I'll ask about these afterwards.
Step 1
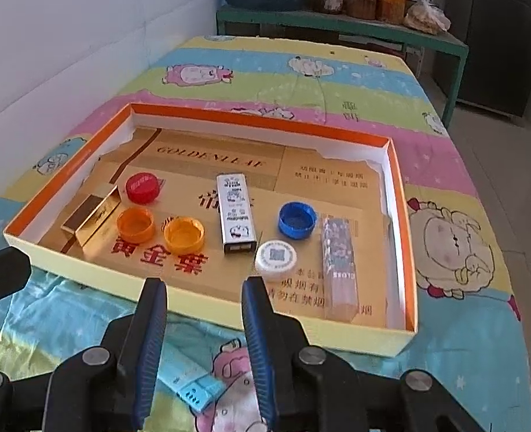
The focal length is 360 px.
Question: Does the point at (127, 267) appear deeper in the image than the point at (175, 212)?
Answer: no

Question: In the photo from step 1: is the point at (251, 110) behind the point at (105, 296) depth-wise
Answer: yes

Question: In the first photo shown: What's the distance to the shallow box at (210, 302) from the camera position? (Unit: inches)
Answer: 8.0 inches

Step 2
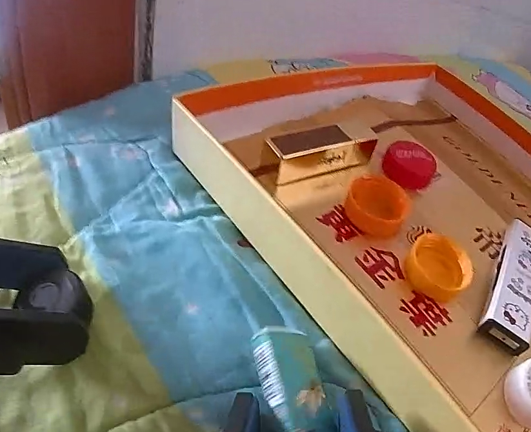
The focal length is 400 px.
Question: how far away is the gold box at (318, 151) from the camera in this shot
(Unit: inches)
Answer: 7.5 inches

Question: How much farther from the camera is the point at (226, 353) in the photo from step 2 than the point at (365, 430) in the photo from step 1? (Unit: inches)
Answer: 2.8 inches

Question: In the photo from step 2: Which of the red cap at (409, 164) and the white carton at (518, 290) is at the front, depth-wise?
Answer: the white carton

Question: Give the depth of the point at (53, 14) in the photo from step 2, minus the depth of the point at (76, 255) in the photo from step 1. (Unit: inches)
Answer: -2.4 inches

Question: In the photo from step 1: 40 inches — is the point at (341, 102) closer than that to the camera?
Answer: yes

